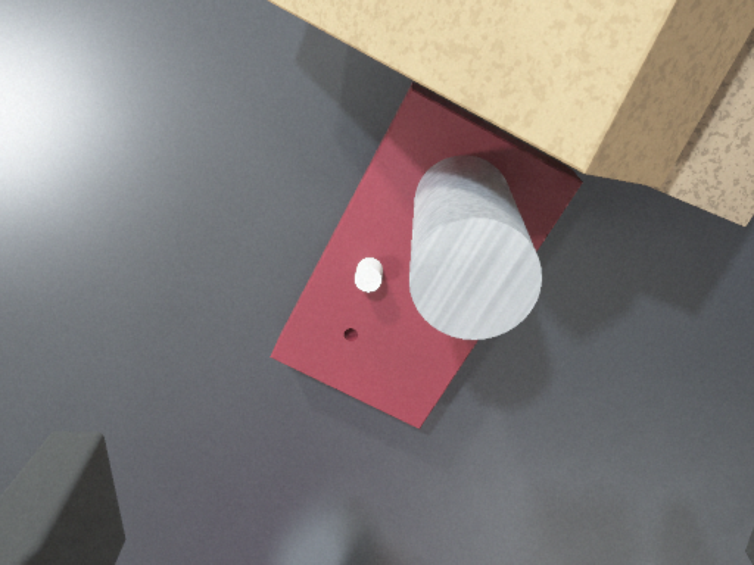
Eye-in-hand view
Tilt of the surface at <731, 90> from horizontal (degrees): 0 deg
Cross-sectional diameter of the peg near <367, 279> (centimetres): 0.8 cm
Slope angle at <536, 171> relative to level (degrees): 0 deg
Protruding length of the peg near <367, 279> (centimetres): 0.8 cm
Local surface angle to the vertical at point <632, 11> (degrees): 47 deg
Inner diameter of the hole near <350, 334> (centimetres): 0.5 cm
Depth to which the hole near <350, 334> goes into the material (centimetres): 0.4 cm
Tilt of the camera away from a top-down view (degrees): 23 deg
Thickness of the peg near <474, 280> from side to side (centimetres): 2.7 cm
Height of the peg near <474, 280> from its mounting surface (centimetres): 5.8 cm
